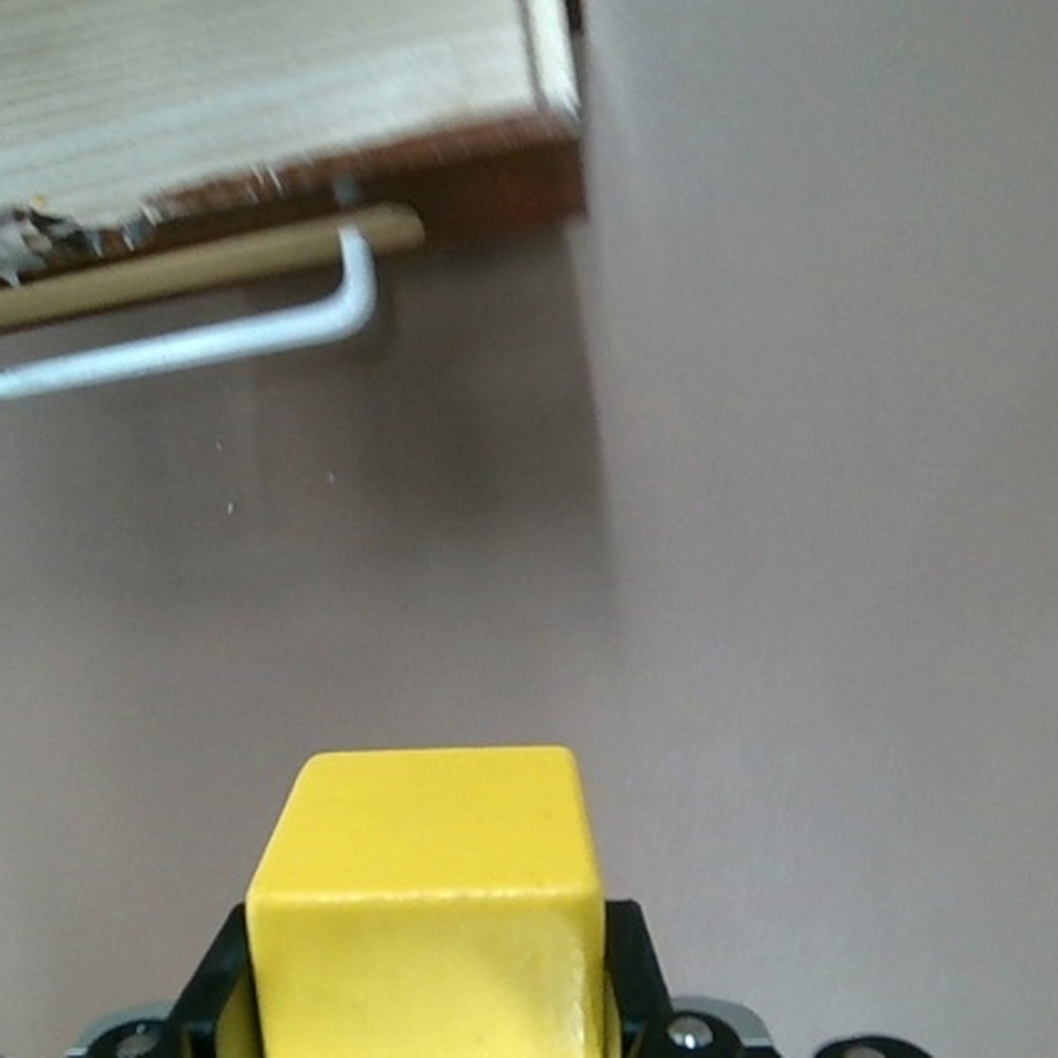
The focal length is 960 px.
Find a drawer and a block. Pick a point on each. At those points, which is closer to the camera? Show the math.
Drawer: pixel (147, 100), depth: about 37.7 cm
Block: pixel (423, 957), depth: about 13.3 cm
Depths: 13.3 < 37.7
Closer to the camera: block
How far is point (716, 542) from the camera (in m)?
0.454
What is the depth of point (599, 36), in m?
0.468
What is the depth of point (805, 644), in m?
0.446
